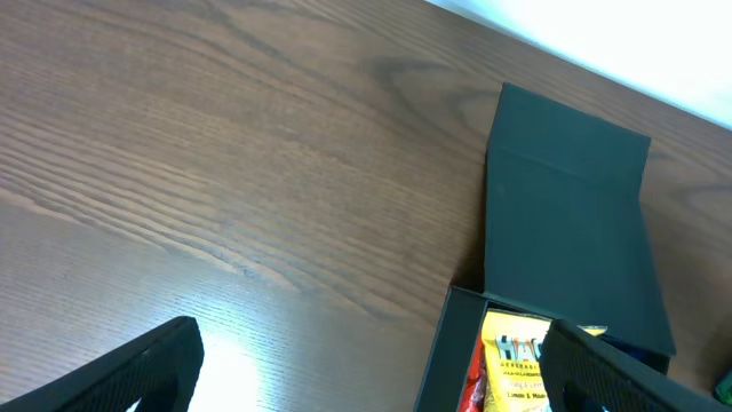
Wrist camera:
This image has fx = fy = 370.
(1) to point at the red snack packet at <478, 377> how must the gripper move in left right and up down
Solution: right: 103 mm, down: 225 mm
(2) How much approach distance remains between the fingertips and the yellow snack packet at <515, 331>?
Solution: around 182 mm
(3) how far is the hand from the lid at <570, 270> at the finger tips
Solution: around 332 mm
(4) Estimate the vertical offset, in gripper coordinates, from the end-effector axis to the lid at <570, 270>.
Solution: down: 143 mm
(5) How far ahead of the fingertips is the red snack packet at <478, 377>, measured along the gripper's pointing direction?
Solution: around 172 mm
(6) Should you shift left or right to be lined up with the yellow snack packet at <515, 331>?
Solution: right
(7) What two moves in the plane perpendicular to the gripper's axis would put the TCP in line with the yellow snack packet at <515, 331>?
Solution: right: 133 mm, down: 178 mm
